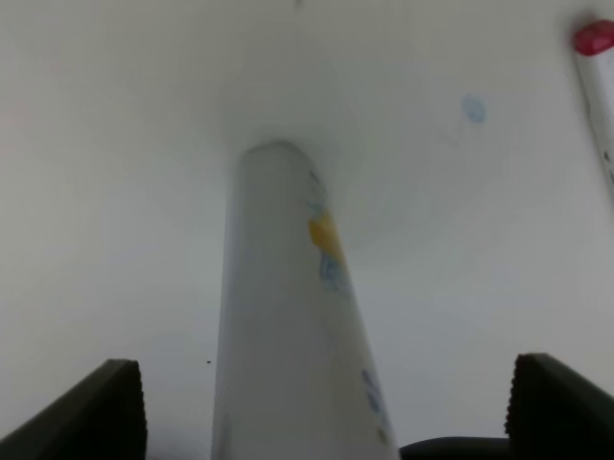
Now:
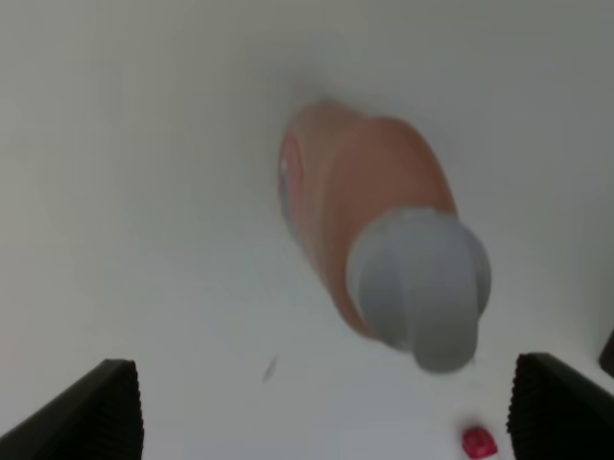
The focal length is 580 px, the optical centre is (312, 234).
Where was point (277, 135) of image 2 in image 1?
out of view
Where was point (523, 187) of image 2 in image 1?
out of view
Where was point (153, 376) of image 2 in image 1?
[158, 18]
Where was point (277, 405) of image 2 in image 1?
[324, 36]
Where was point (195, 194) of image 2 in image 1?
out of view
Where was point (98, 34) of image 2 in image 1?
out of view
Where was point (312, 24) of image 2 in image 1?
out of view
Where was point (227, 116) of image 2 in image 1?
out of view
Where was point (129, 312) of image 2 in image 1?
out of view
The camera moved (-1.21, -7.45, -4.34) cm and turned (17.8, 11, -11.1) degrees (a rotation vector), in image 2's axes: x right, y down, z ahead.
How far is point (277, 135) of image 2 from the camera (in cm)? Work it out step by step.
In image 1: out of view, so can't triangulate
Estimated depth ≈ 20.6 cm
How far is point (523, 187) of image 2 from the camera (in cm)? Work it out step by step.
In image 1: out of view, so can't triangulate
Estimated depth ≈ 23.0 cm
